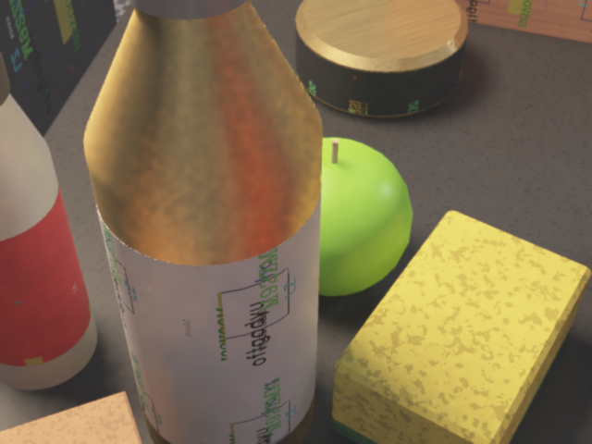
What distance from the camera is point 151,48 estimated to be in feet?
0.64

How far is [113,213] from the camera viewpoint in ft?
0.72

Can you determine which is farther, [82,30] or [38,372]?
[82,30]

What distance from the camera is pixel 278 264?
22.9cm

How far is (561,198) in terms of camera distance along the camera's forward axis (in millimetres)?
393

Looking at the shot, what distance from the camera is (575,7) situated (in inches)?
18.29

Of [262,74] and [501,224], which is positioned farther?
[501,224]

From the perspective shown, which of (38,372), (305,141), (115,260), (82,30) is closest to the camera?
(305,141)

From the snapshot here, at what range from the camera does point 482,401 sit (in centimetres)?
27.4

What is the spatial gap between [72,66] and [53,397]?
677mm

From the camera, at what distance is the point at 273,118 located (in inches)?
8.15

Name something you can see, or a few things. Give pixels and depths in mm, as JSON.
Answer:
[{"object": "can", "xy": [380, 54], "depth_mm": 410}]

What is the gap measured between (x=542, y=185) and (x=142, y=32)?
0.823ft

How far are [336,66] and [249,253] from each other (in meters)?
0.21

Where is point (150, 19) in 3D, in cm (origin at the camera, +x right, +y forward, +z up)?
(-3.2, 19.2, 4.4)

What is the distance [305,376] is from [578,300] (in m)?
0.10

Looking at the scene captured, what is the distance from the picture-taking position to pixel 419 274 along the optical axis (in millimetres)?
311

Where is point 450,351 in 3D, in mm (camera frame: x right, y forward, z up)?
(51, 288, -42)
